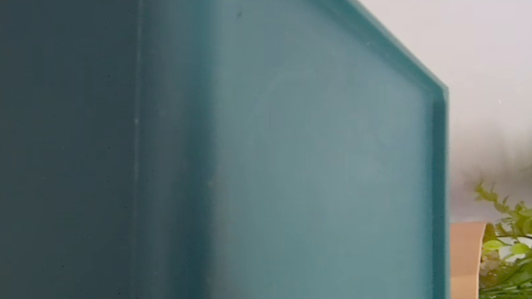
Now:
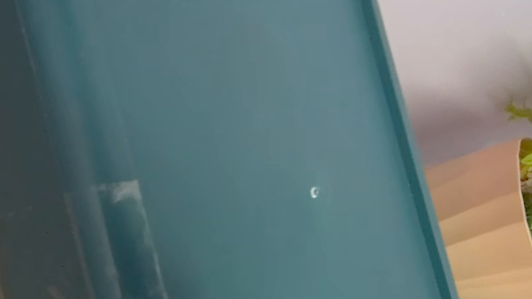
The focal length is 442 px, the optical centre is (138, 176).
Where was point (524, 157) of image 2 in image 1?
[486, 242]
